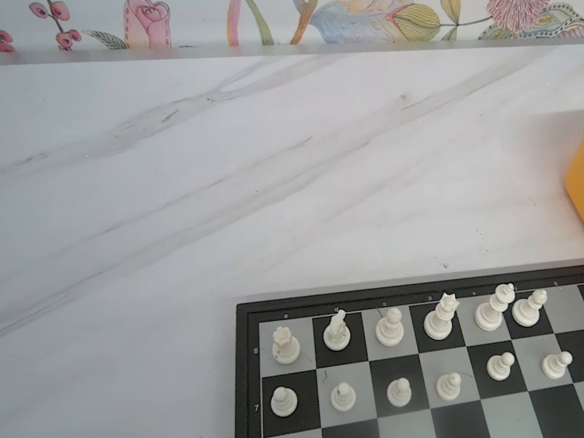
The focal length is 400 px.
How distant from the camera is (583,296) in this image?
0.891ft

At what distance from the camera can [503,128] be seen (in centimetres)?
41.0

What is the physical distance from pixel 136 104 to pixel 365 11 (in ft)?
0.909

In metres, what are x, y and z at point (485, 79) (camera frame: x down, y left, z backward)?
(-0.156, -0.230, -0.455)

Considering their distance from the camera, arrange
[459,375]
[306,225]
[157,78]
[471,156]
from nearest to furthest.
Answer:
[459,375], [306,225], [471,156], [157,78]

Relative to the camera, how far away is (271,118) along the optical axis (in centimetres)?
43.4

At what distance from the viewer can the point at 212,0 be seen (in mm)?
501

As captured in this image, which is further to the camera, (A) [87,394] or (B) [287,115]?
(B) [287,115]

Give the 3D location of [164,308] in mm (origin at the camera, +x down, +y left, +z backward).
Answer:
(64, 90, -325)

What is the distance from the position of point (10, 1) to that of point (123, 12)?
3.81 inches

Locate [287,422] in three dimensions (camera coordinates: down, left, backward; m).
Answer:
(0.119, 0.002, -0.248)

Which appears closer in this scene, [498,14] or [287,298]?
[287,298]

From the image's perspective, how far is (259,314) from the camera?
0.956 ft

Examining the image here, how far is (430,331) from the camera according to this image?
0.869 ft

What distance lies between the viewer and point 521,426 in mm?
226

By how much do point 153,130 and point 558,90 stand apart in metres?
0.447

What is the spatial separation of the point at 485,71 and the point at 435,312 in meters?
0.330

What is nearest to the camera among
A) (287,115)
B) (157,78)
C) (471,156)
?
(471,156)

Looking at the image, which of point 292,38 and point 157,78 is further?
point 292,38

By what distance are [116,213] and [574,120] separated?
1.552ft

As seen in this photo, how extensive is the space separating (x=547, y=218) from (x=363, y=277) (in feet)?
0.618

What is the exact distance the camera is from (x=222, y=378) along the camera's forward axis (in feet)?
0.951

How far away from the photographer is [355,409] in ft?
0.810
